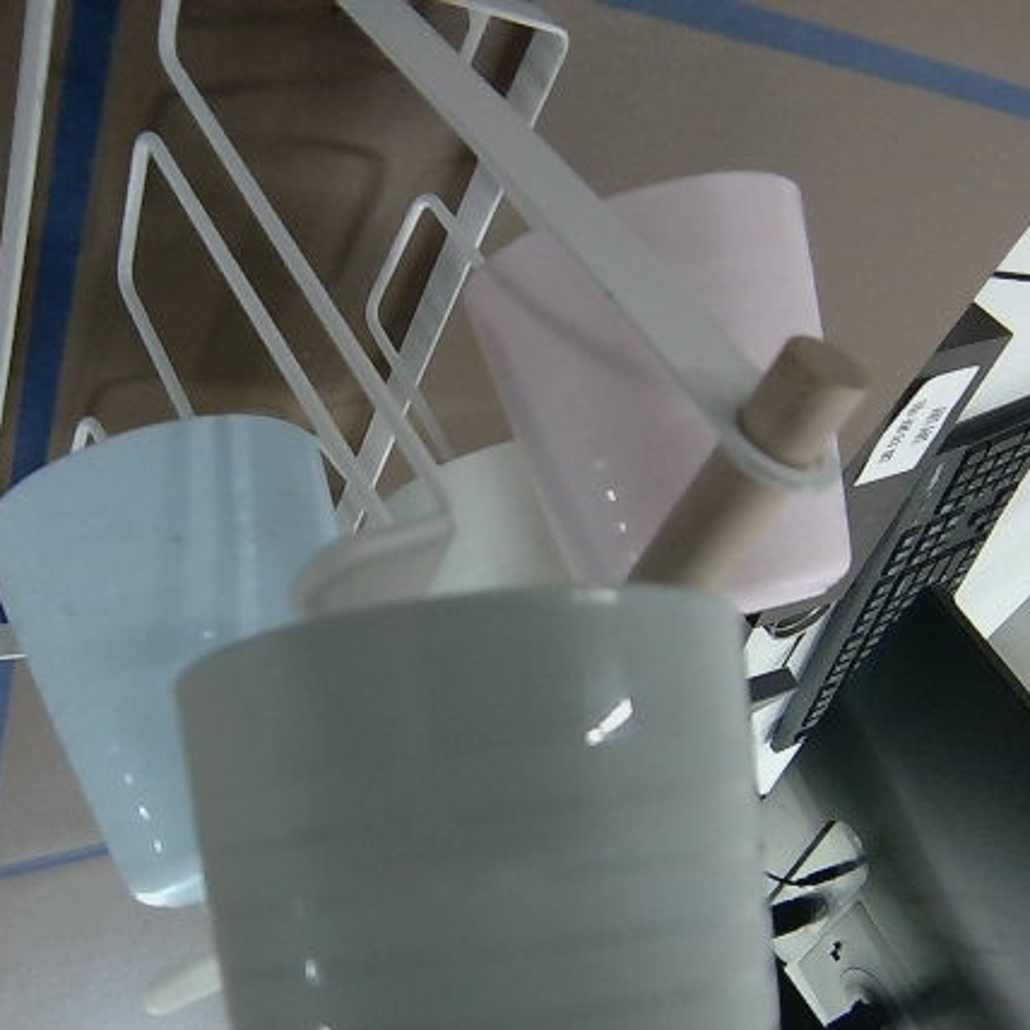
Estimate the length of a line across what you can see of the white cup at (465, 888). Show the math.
Real size ≈ 5.8 cm
Edge pixels: (212, 914), (758, 859)
Size in pixels = √((758 - 212)² + (914 - 859)²) = 549 px
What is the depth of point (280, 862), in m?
0.107
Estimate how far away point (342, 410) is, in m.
0.367
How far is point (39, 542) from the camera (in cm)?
21.3
